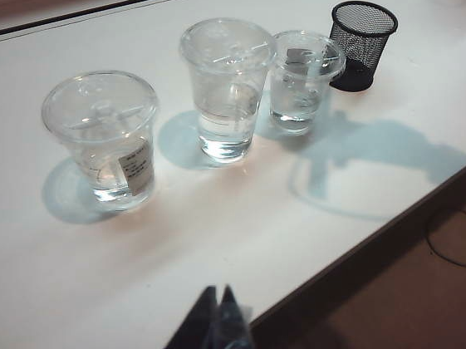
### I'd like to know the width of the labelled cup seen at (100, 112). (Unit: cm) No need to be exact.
9 cm

